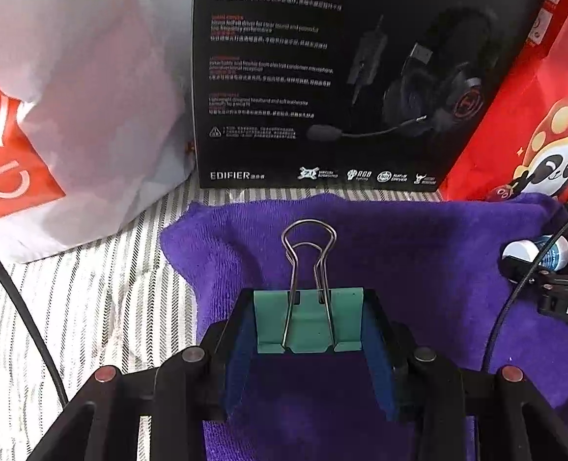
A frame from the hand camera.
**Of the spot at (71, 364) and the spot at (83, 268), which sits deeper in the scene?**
spot at (83, 268)

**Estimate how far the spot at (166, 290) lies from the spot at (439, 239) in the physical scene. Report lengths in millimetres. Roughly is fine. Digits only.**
192

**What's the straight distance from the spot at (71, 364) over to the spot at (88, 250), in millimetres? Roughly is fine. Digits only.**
81

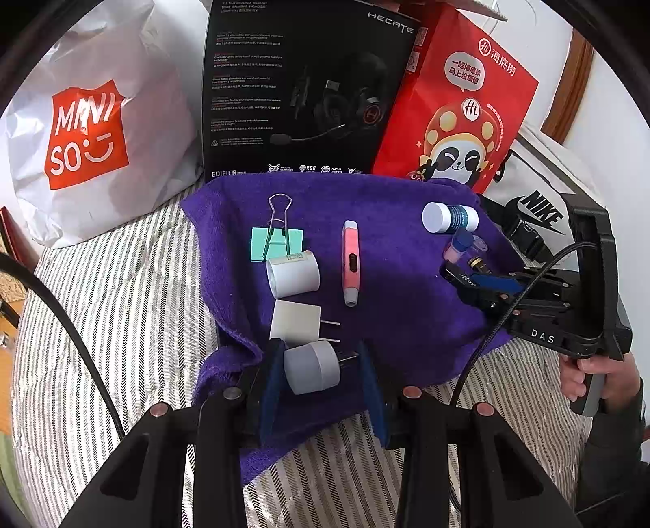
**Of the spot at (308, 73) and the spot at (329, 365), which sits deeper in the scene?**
spot at (308, 73)

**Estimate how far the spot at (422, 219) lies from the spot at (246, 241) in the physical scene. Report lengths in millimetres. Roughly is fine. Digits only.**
204

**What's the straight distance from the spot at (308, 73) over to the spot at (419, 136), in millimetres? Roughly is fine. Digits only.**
150

